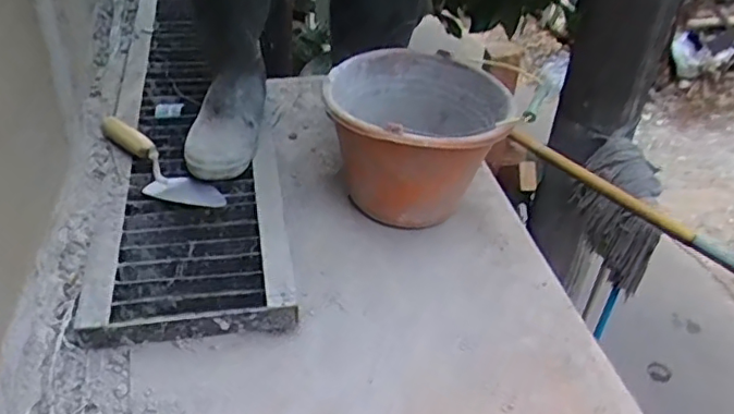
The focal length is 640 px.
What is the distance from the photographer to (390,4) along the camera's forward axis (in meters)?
1.092

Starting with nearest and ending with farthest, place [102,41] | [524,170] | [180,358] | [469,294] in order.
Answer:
1. [180,358]
2. [469,294]
3. [524,170]
4. [102,41]

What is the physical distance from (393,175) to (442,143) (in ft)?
0.350

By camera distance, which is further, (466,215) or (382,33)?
(382,33)

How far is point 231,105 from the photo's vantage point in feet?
3.456

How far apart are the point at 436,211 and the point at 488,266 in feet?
0.385

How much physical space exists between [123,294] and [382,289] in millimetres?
350

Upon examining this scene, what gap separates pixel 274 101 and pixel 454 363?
68.0cm

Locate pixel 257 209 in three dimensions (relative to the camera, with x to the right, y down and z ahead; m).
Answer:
(-0.163, 0.004, 0.959)

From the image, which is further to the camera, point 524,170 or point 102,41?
point 102,41

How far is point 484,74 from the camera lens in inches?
40.43

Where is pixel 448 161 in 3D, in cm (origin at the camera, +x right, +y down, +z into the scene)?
(11.5, -6.4, 91.0)

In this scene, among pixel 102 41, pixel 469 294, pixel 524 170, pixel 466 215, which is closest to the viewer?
pixel 469 294

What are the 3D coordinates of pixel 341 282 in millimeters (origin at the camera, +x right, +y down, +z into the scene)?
(-37, 108, 916)

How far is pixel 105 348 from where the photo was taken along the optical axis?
0.797 m

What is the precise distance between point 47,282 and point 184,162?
0.317 metres

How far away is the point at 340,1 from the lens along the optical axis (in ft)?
3.882

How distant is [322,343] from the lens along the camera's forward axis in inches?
32.89

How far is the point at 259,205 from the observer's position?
0.964 m

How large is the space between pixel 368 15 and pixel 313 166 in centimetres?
29.4

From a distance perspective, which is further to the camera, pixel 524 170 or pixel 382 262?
pixel 524 170

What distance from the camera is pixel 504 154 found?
125.8 centimetres

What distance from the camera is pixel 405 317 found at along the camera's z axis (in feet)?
2.911
